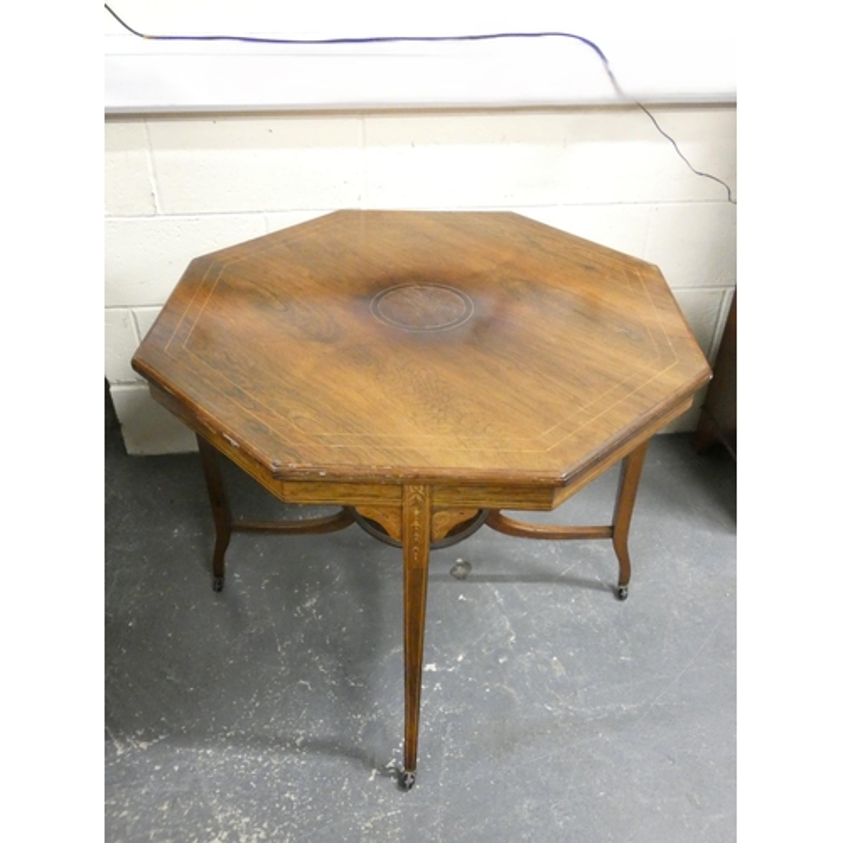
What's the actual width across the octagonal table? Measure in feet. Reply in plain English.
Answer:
The octagonal table: about 3.2 feet.
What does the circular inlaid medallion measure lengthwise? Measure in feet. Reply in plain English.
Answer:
It measures roughly 0.6 feet.
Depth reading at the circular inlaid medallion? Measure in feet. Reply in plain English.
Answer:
I'd say 7.3 feet.
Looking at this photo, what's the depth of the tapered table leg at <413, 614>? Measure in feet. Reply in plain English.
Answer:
That's 6.8 feet.
